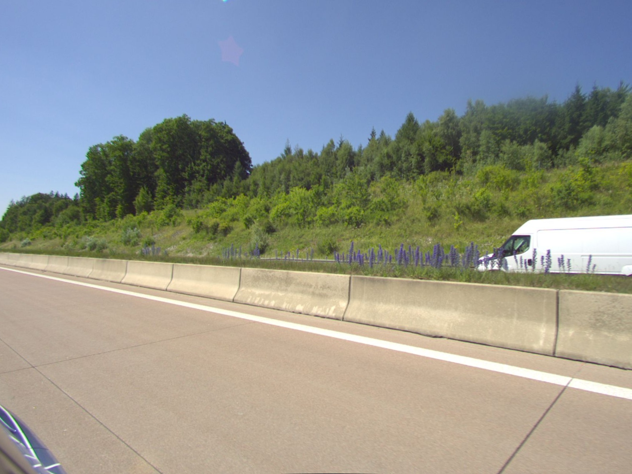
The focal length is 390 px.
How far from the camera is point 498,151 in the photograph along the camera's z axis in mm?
57565

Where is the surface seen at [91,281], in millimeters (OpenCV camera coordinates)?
(-8888, 1723, 16075)

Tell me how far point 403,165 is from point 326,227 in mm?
27415

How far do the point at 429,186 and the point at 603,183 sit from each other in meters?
18.9

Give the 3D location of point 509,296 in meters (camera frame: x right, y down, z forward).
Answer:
(2.72, 0.80, 5.41)

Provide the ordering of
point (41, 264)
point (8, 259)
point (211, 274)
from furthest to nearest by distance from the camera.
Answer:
point (8, 259)
point (41, 264)
point (211, 274)

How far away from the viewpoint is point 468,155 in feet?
198

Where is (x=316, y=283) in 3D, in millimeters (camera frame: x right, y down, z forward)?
(9, 924, 7997)

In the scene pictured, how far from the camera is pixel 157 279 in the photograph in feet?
42.1

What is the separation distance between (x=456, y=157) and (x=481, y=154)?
47.6 feet

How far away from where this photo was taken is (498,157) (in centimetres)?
5625

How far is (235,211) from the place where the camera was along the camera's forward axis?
73.0 metres

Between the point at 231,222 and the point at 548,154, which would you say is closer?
the point at 548,154

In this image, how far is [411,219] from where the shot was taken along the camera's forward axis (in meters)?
39.0

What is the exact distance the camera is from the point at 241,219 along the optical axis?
64.2 metres

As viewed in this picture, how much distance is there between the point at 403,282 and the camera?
659 cm

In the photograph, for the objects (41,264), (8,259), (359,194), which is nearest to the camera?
(41,264)

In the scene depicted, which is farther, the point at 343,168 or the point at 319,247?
the point at 343,168

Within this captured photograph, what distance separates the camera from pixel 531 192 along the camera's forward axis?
110ft

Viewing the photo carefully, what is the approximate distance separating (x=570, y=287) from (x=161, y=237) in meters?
80.2

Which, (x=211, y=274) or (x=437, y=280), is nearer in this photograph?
(x=437, y=280)

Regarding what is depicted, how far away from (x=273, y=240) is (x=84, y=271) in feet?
108

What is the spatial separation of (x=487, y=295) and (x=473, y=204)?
31777 millimetres
